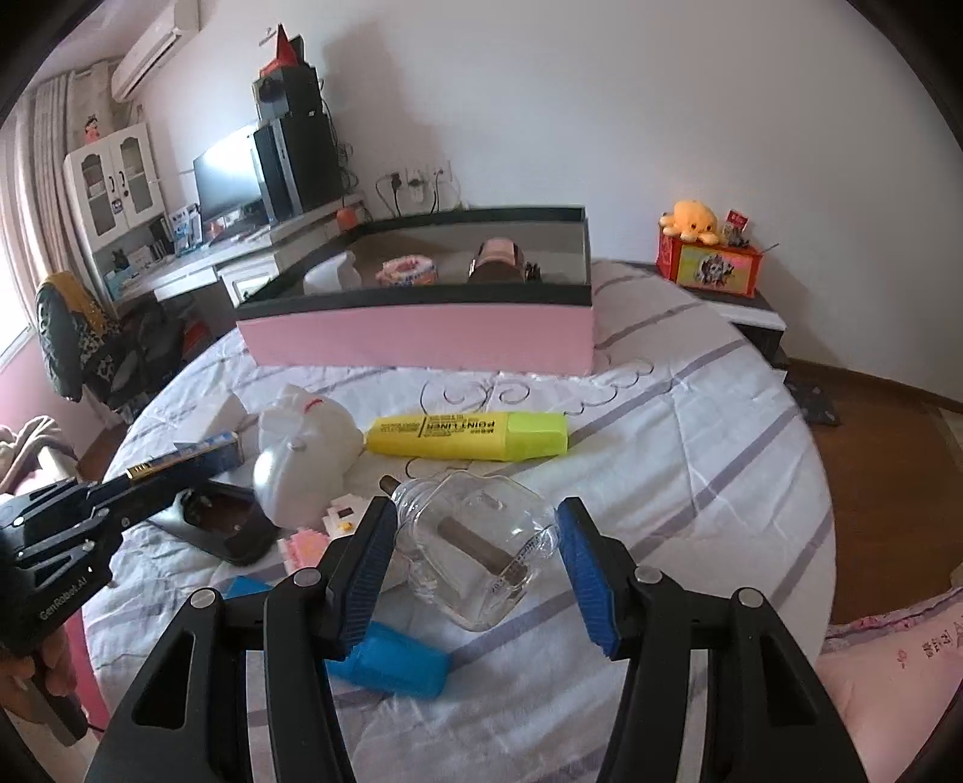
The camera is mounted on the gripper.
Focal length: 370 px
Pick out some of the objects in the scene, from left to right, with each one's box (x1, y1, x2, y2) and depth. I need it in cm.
computer monitor: [194, 125, 262, 223]; 109.4 cm
blue plastic tube: [223, 577, 450, 699]; 10.0 cm
pink box: [237, 207, 594, 375]; 20.5 cm
white plush toy: [253, 385, 364, 530]; 14.8 cm
yellow highlighter: [366, 412, 568, 462]; 17.3 cm
red box: [657, 232, 763, 298]; 91.5 cm
orange plush toy: [660, 201, 719, 245]; 84.5 cm

